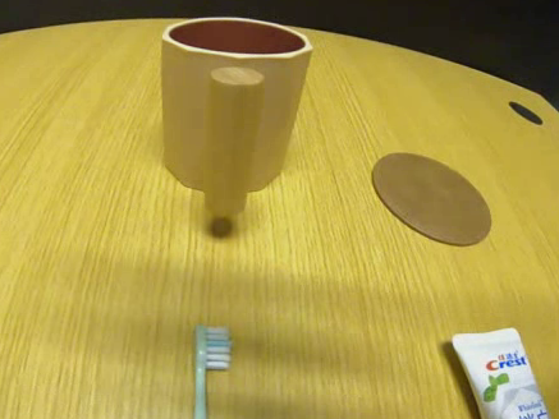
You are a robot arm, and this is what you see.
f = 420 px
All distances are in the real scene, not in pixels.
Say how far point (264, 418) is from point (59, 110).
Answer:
26.3 centimeters
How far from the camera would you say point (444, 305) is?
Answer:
18.7 centimeters
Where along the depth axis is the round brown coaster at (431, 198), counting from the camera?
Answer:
24.7 centimeters
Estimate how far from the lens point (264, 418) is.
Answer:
13.0 centimeters
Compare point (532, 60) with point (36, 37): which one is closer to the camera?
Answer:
point (36, 37)
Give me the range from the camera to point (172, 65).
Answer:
17.8 centimeters
